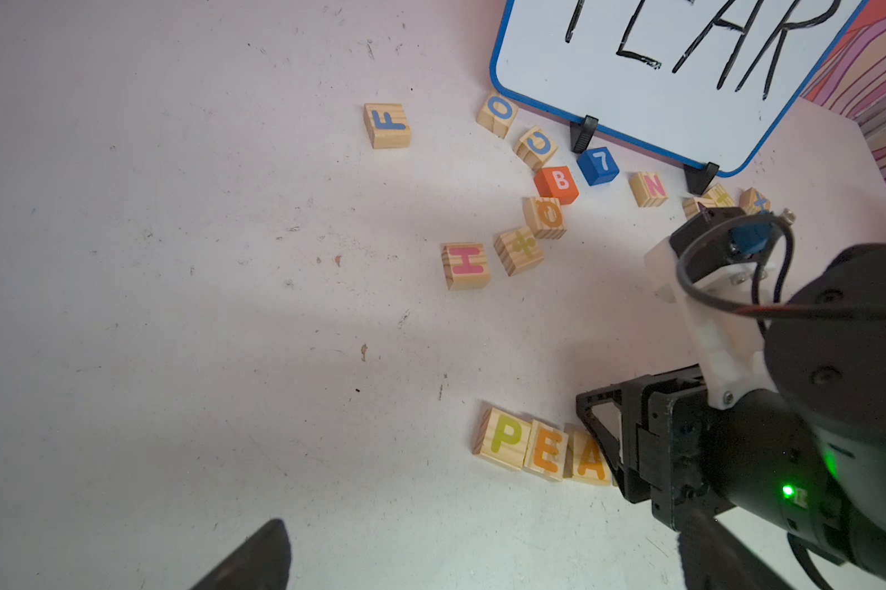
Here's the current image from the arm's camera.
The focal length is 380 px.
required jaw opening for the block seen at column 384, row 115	0.032 metres
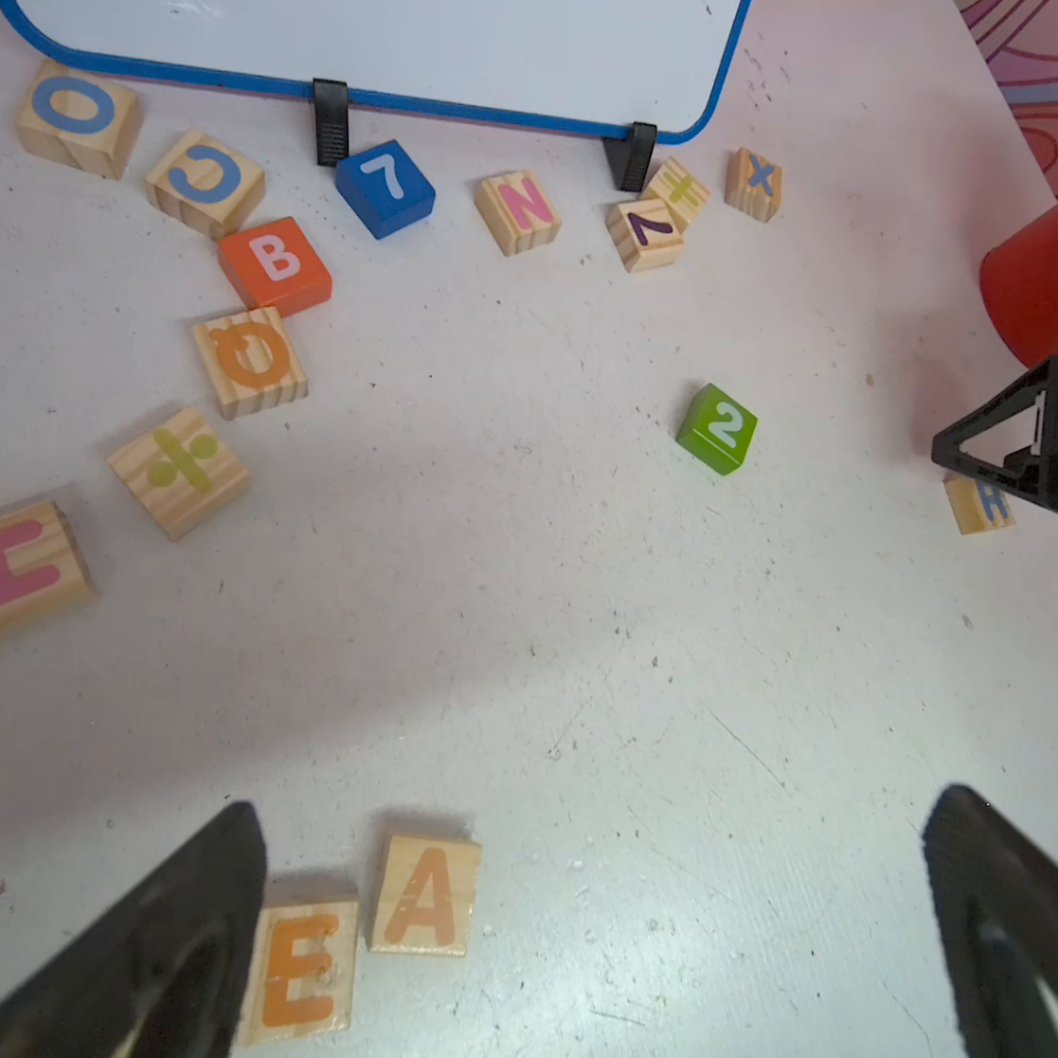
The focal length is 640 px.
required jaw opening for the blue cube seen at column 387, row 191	0.032 metres
